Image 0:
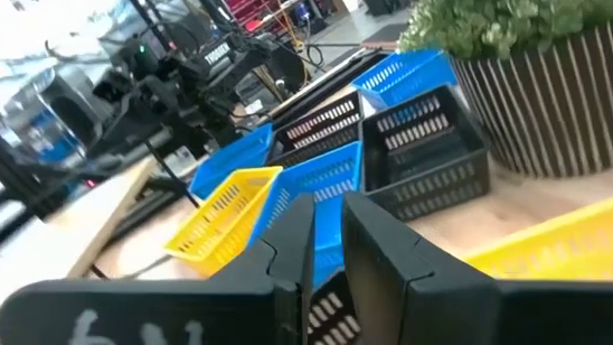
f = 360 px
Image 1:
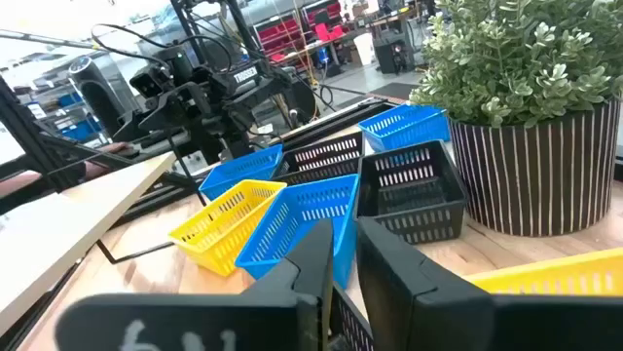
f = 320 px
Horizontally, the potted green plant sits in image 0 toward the right.
